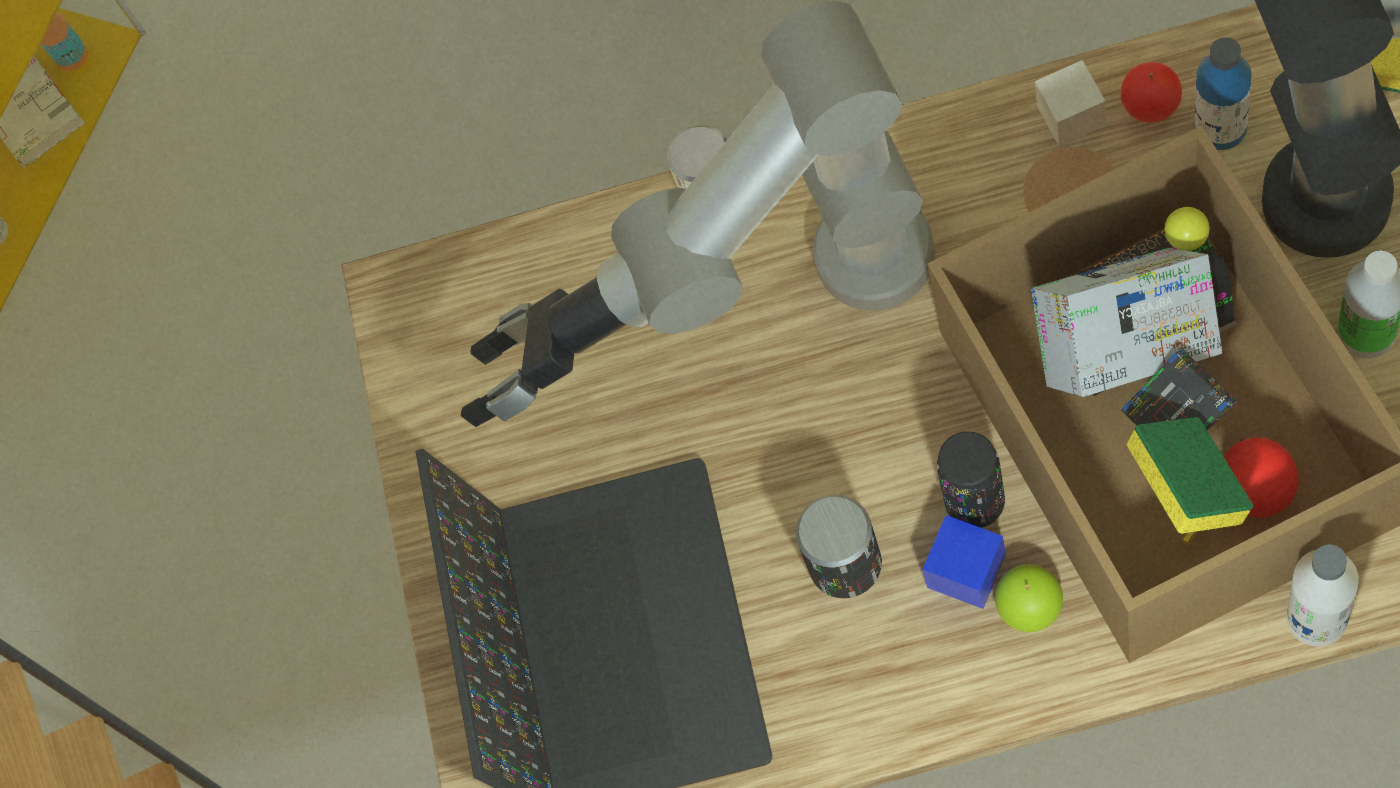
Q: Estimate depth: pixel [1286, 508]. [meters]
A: Approximately 2.4 meters
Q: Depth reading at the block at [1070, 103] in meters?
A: Approximately 2.6 meters
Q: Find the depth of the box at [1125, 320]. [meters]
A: Approximately 2.4 meters
